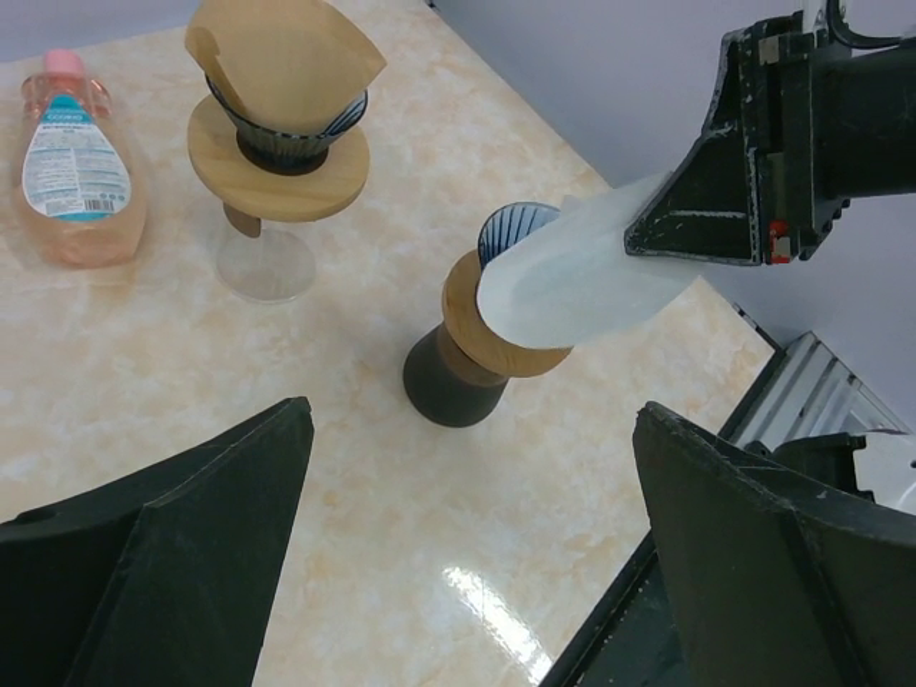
- In a straight line, how far is the peach bottle at pixel (x=78, y=179) from the fingertips? A rough figure will do.
- 42 cm
- How far away along the pointing direction is the brown paper coffee filter at pixel (x=296, y=60) from the gripper fingertips? A rough figure will do.
- 25 cm
- For alignment with the brown paper coffee filter at pixel (x=296, y=60), what lateral step should the arm take? A rough figure will do.
- 10 cm left
